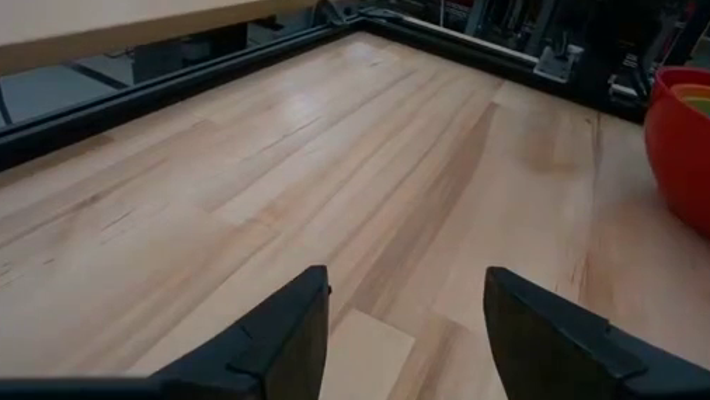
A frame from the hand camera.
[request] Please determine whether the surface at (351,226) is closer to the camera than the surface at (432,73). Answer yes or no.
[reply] yes
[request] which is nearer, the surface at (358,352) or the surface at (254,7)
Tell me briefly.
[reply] The surface at (358,352), it seems.
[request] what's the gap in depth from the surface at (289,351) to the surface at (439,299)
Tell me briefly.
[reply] About 21.6 cm further away.
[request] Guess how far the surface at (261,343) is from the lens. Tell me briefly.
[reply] Somewhere near 6.8 cm.
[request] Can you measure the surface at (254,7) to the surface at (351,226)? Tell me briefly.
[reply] Around 44.6 cm, point to point.
